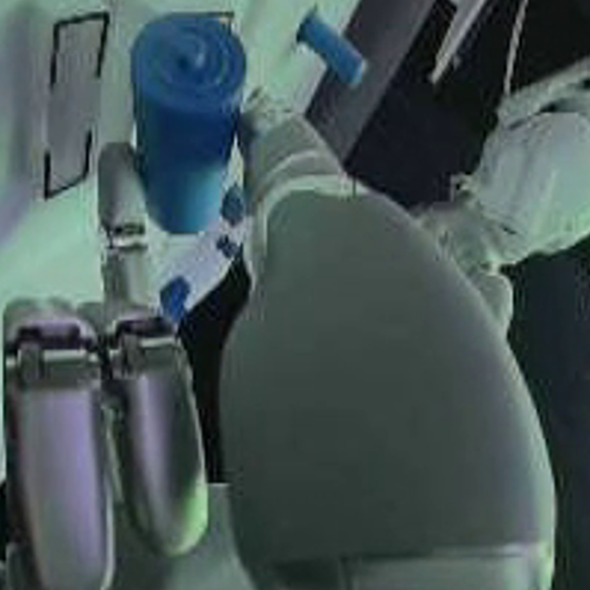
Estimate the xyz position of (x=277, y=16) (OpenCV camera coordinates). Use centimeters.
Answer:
(-0.5, -11.9, 19.2)

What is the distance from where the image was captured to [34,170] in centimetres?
11.4

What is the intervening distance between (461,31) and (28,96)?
5.327 feet

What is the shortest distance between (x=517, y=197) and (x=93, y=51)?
336mm

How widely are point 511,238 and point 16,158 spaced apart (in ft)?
1.165

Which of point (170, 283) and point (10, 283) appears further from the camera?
point (170, 283)

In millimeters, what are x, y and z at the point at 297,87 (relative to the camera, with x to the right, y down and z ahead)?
(6, -126, 287)

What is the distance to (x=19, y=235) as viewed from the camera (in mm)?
129

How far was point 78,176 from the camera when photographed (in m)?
0.123

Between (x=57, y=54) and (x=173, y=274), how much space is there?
0.791 ft

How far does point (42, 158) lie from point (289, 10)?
0.505 ft

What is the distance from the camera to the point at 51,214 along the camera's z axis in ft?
0.460

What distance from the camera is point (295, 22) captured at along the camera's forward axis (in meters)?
0.213

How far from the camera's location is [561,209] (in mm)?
301

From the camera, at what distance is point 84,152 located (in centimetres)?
11.8

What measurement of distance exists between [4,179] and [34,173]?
1.1 centimetres

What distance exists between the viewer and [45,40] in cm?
8.1

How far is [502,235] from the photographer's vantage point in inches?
12.84

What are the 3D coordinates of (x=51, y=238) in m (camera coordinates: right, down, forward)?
(-0.105, -0.019, 0.149)
